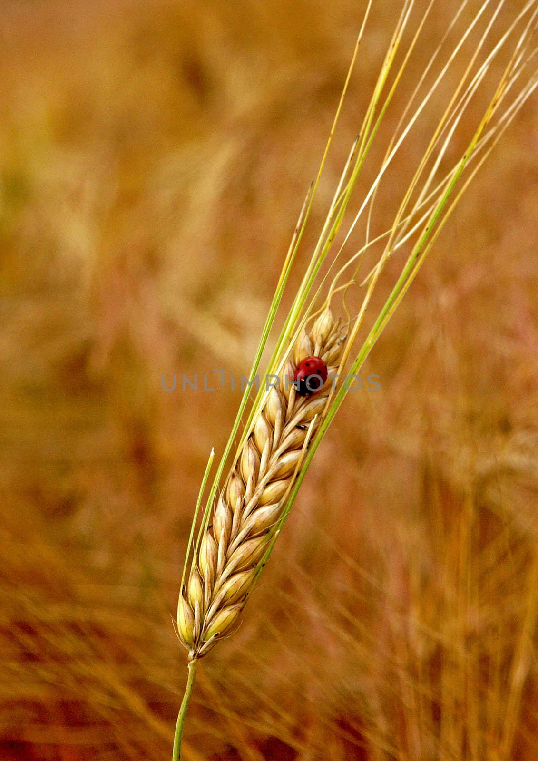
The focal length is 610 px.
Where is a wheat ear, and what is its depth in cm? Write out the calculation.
Position in the image: (253, 496)
Edges: (190, 658), (329, 310)
Apparent span = sqrt((329 - 190)^2 + (658 - 310)^2) = 375 px
True span ≈ 6.3 cm
Distance from the camera = focal length * true span / apparent span = 610 * 6.3 / 375 = 10.2 cm
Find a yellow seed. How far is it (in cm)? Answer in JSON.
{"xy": [185, 621], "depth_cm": 10.1}
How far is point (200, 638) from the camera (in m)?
0.100
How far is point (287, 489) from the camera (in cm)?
10.0
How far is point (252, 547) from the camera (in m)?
0.101
